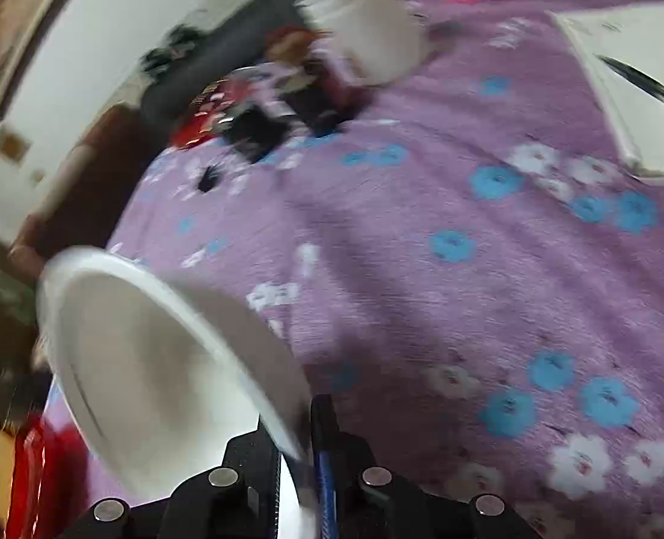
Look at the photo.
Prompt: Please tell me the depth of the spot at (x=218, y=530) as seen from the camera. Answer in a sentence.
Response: The spot at (x=218, y=530) lies at roughly 6.0 cm from the camera.

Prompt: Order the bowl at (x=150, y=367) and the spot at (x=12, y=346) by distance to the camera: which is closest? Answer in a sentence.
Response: Checking the bowl at (x=150, y=367) against the spot at (x=12, y=346), the one with less depth is the bowl at (x=150, y=367).

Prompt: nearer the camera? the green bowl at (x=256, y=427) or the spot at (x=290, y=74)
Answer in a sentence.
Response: There isn't a green bowl in this view.

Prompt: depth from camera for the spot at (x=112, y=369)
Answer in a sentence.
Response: Judging by eye, the spot at (x=112, y=369) is 15.8 cm from the camera.

